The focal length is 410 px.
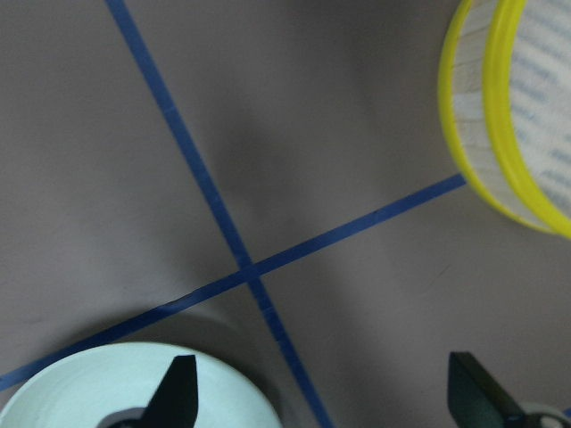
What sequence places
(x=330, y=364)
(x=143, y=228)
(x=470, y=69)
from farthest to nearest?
(x=330, y=364) > (x=143, y=228) > (x=470, y=69)

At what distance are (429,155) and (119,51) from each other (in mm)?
211

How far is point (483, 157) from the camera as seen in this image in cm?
25.8

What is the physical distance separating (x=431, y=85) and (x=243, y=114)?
0.13 meters

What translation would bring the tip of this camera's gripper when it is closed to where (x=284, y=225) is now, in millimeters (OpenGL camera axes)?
(-15, 50, -123)

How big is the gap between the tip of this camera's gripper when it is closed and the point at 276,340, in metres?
0.15

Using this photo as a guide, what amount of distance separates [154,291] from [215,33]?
172 millimetres

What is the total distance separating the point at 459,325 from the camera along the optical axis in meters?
0.32

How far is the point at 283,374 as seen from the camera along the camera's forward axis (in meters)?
0.31

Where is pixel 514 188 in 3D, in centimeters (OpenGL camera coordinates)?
(13.4, 1.5, -24.5)

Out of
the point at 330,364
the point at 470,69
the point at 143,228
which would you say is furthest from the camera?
the point at 330,364

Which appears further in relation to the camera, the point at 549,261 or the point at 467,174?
the point at 549,261

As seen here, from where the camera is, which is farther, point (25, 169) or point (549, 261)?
point (549, 261)

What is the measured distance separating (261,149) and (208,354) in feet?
0.49

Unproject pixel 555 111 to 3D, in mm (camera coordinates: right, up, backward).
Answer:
(177, 68, -274)

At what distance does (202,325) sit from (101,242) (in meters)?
0.09

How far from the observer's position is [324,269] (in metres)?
0.29

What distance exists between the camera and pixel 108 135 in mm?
256

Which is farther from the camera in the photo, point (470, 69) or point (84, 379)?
point (84, 379)

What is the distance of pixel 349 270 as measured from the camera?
29.7cm

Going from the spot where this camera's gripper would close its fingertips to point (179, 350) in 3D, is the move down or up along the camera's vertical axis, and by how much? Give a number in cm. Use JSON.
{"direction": "down", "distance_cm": 3.7}

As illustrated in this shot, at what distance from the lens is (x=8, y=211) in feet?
0.85

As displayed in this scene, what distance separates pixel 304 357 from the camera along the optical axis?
307mm

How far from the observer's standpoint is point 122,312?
0.923 ft

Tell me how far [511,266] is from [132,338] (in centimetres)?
28.3

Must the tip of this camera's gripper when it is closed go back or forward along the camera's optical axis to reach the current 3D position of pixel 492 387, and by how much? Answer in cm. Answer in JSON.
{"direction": "back", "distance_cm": 4.0}

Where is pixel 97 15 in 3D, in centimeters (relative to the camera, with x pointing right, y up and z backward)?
(-11.3, 11.6, -24.2)
